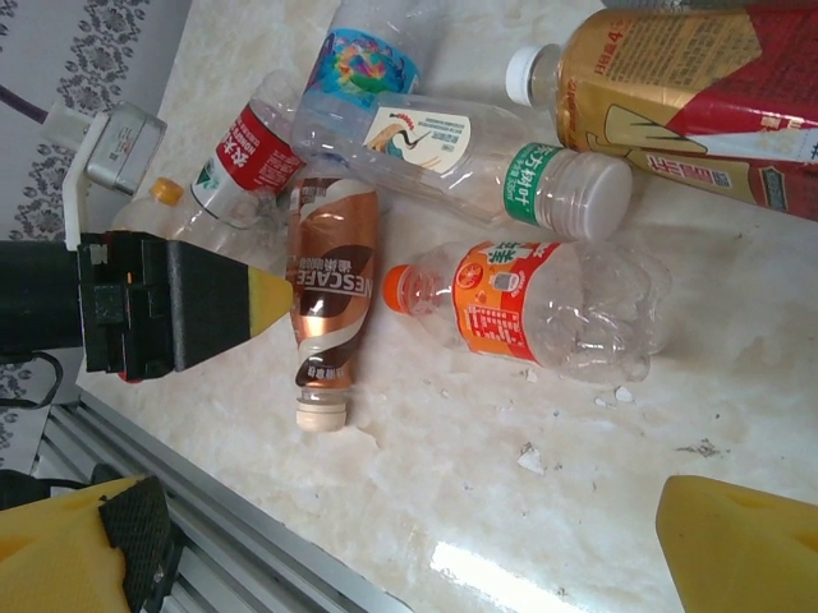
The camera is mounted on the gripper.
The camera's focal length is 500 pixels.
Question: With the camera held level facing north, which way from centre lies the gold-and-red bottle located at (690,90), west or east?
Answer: east

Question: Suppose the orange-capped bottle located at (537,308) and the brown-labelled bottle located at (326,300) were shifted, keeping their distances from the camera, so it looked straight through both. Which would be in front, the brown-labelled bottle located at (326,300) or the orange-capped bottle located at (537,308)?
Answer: the orange-capped bottle

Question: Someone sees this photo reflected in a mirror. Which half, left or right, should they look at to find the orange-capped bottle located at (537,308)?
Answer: left

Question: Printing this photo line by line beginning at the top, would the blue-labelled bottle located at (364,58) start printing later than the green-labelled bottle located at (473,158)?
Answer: no

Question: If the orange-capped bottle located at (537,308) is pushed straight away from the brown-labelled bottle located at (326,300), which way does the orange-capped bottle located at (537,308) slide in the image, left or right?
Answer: right

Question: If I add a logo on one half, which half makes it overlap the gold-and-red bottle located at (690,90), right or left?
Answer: right

